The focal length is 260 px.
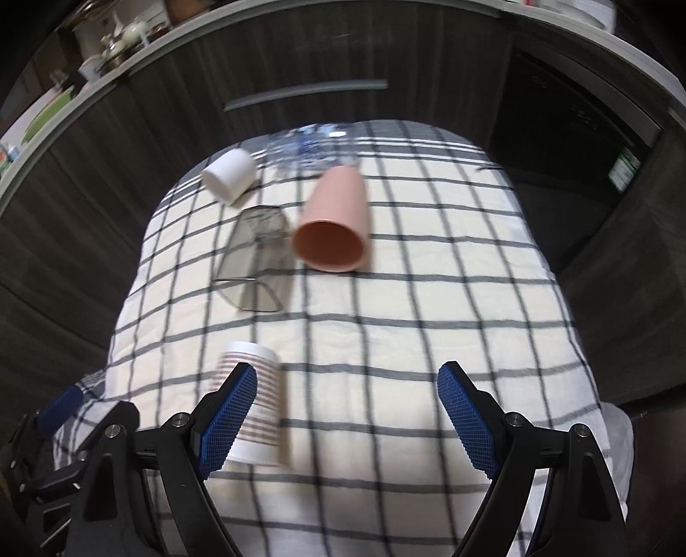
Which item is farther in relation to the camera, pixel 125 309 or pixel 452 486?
pixel 125 309

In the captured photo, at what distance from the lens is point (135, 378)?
0.236m

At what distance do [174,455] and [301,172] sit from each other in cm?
38.6

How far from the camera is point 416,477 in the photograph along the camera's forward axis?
179 mm

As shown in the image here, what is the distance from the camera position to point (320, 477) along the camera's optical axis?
0.187m

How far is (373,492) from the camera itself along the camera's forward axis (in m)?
0.176

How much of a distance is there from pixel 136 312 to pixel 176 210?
18.8 centimetres

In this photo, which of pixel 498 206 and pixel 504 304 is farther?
pixel 498 206

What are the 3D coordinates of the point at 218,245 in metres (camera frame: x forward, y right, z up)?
(0.314, -0.168, 0.065)

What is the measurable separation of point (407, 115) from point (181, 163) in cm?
99.7

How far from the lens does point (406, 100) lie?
71.8 cm

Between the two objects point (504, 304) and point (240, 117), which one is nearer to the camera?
point (504, 304)

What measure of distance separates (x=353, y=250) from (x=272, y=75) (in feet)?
2.728

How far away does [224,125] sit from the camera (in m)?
0.802

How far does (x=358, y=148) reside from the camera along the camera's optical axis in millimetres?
379

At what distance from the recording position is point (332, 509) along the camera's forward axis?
6.76 inches

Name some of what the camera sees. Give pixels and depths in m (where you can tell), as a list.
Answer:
- cloth [429,300]: 0.255 m
- pink cup [332,221]: 0.217 m
- white cup [230,176]: 0.303 m
- clear grey tumbler [255,264]
- clear plastic bottle [311,144]

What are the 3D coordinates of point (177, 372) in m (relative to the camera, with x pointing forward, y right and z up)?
(0.239, -0.186, -0.085)
